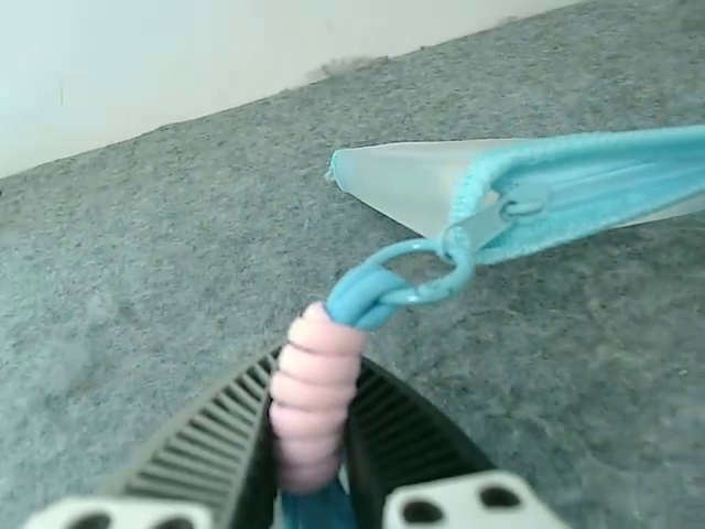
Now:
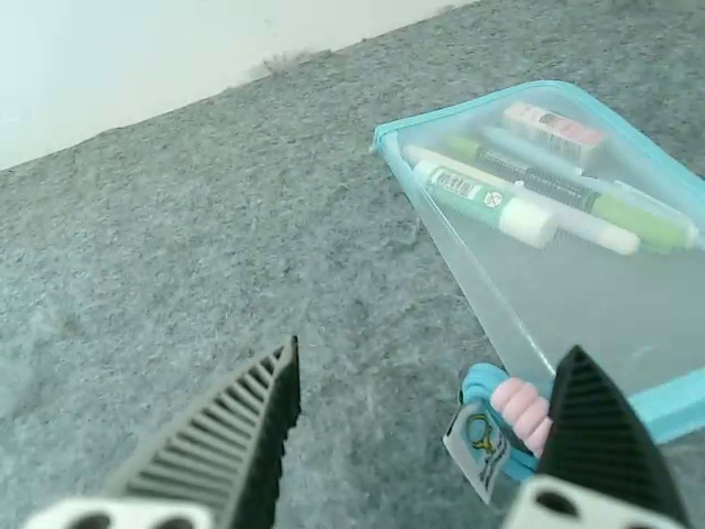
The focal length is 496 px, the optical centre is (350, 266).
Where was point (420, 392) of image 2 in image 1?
[469, 405]
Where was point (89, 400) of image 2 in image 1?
[140, 386]
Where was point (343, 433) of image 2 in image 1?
hidden
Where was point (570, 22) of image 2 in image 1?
[636, 39]
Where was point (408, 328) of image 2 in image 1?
[458, 340]
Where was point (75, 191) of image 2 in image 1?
[133, 181]
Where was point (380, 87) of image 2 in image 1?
[437, 96]
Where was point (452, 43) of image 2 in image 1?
[512, 55]
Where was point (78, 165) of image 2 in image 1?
[137, 157]
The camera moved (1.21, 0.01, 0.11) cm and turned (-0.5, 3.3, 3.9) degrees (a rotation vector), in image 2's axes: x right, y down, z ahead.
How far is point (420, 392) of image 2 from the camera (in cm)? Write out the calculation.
Same point in image 1: (469, 405)
Lens distortion: small
Corrected for the turn = (469, 405) rotated by (0.5, -3.3, -3.9) degrees = (448, 391)
Parallax in x = 448 - 420 = 28 px
Pixels from centre = 448 - 350 = 98 px
Depth = (focal length * move right - pixels from centre * move ahead) / parallax = (496 * 1.21 - 98 * 0.11) / 28 = (600.16 - 10.78) / 28 = 589.38 / 28 = 21.0 cm
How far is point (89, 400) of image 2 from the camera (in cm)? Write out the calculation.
Same point in image 1: (140, 386)
Lens distortion: small
Corrected for the turn = (140, 386) rotated by (0.5, -3.3, -3.9) degrees = (115, 400)
Parallax in x = 115 - 89 = 26 px
Pixels from centre = 115 - 350 = -235 px
Depth = (focal length * move right - pixels from centre * move ahead) / parallax = (496 * 1.21 - (-235) * 0.11) / 26 = (600.16 - (-25.85)) / 26 = 626.01 / 26 = 24.1 cm
